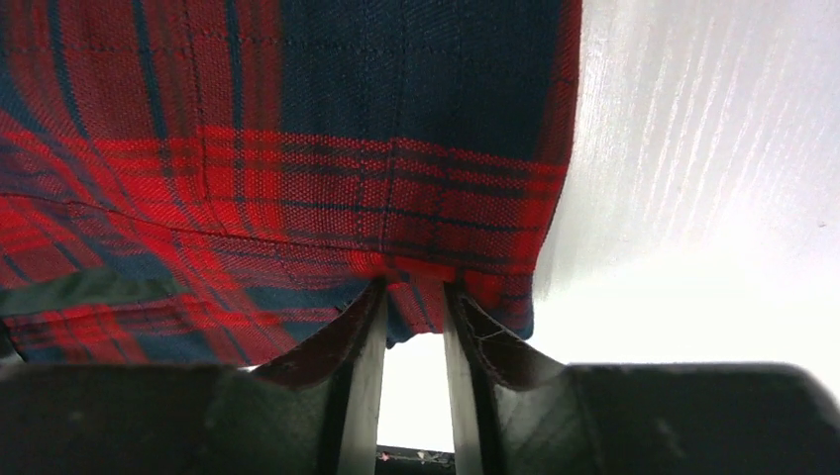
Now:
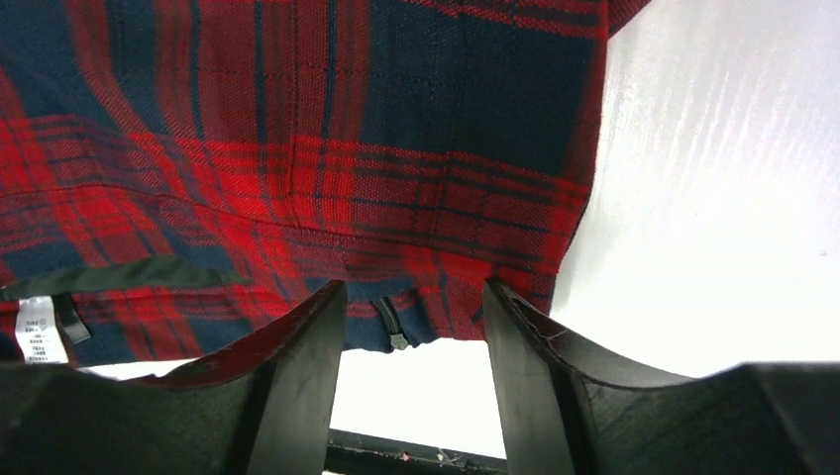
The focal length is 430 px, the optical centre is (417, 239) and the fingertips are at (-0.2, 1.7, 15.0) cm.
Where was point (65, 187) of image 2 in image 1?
out of view
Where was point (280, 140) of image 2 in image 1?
[184, 133]
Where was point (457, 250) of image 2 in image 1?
[412, 255]
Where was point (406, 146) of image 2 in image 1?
[340, 134]
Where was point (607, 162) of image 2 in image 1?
[577, 133]
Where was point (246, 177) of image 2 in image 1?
[151, 180]
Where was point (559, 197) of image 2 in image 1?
[531, 186]
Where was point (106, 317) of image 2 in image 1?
[43, 341]
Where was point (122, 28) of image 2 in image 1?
out of view
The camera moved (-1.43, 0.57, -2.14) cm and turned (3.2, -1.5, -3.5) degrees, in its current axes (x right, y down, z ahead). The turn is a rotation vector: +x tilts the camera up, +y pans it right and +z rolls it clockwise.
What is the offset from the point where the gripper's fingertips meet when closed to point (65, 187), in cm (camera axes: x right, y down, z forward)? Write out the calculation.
Match in image 1: out of view, so can't triangulate
Depth by eye ≈ 17.9 cm
Right of the camera ≈ -14.9 cm
Down from the camera ≈ -2.2 cm
From the fingertips = (right, down, depth) - fingertips = (-14.9, -2.2, 17.9) - (-0.2, 1.7, 15.0) = (-14.7, -3.9, 2.9) cm
Between the fingers? no
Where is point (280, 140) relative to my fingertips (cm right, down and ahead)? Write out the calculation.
Match in image 1: (184, 133)
Lens distortion: small
With the camera's turn undone = (184, 133) rotated by (-3.2, 1.5, 3.5) degrees = (207, 146)
Disparity in x = 207 - 280 = -73 px
Pixels from centre = 207 - 417 = -210 px
Depth = (focal length × move right - pixels from centre × move ahead) / disparity = (430 × (-1.43) - (-210) × (-2.14)) / (-73) = (-614.9 - 449.4) / (-73) = -1064.3 / (-73) = 14.6 cm
Right of the camera = (x - centre x) × depth / focal length = (280 - 417) × 14.6 / 430 = -4.7 cm
Down from the camera = (y - centre y) × depth / focal length = (140 - 239) × 14.6 / 430 = -3.4 cm
From the fingertips = (right, down, depth) - fingertips = (-4.7, -3.4, 14.6) - (-0.2, 1.7, 15.0) = (-4.5, -5.1, -0.4) cm
Between the fingers? no
